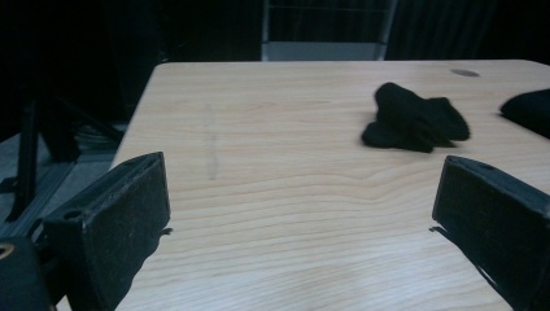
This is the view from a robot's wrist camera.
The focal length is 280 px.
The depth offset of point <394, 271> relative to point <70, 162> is -92.1 cm.
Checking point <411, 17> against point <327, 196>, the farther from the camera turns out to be point <411, 17>.
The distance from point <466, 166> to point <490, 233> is 1.9 cm.
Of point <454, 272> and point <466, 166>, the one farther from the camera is point <454, 272>.
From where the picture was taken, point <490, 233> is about 7.0 cm away.
